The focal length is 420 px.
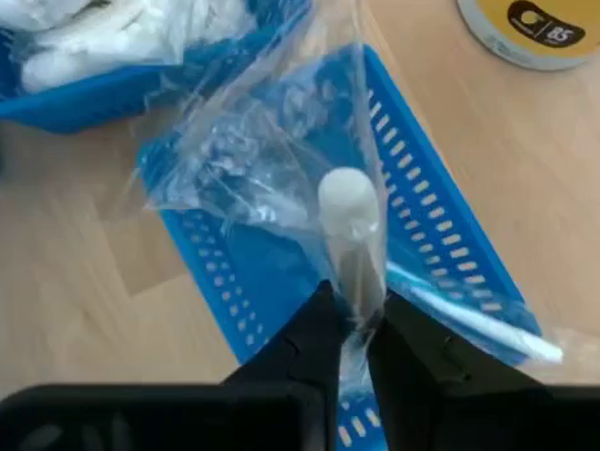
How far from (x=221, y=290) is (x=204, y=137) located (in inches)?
2.50

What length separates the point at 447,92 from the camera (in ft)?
0.78

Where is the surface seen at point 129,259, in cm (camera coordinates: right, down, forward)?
(-8.6, 1.7, 21.2)

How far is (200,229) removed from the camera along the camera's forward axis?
0.608 ft

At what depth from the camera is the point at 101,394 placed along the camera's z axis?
34 millimetres

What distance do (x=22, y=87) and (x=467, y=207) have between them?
0.677 ft

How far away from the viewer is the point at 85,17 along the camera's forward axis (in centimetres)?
16.7

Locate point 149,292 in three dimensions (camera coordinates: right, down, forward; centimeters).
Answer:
(-7.6, 3.4, 21.0)

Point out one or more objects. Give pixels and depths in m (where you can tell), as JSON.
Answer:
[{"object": "small blue basket", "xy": [436, 225], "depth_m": 0.190}, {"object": "slack wrapper", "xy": [238, 160], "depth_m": 0.171}, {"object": "clear wrapper", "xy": [347, 238]}]

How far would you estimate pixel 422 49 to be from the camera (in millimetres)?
241

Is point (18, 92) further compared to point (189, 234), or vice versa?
point (18, 92)

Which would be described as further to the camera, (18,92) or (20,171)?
(20,171)

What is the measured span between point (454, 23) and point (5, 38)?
23.9cm

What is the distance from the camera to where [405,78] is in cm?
23.8

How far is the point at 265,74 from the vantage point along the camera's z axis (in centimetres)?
17.7

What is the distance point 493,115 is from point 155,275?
20.7cm

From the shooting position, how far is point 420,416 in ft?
0.21

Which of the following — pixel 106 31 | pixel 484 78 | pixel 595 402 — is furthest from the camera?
pixel 484 78
